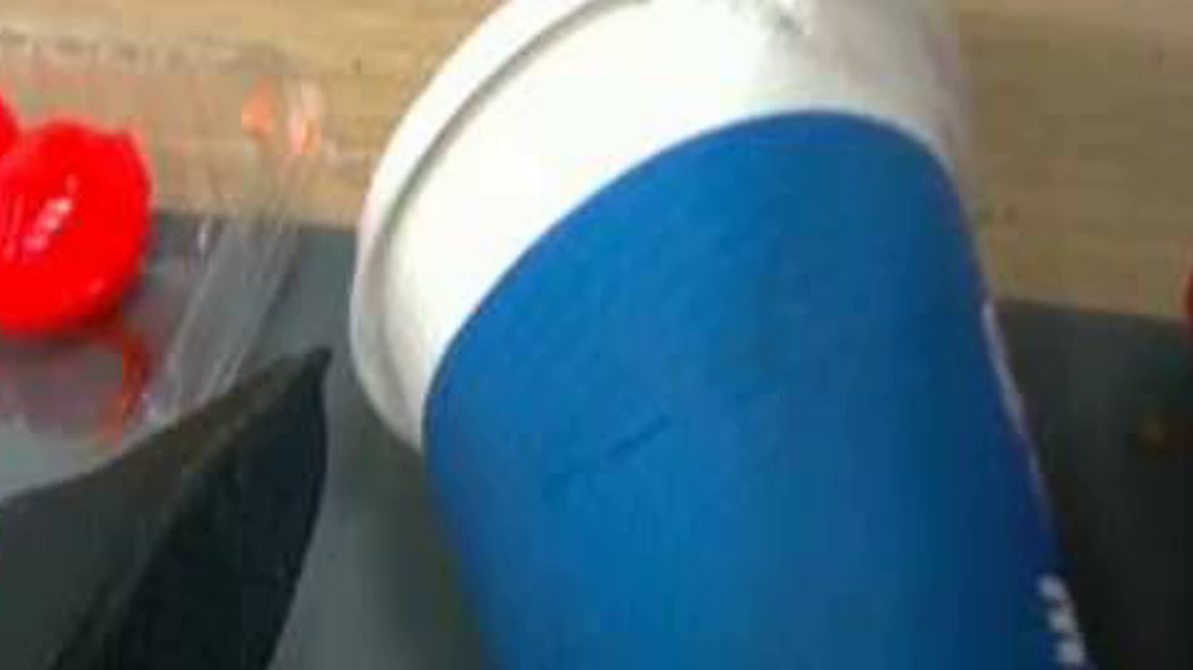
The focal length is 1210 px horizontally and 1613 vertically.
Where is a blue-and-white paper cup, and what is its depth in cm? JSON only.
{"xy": [673, 317], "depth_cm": 13.5}
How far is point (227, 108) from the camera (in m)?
0.26
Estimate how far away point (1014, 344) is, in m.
0.23
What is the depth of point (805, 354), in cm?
13.4
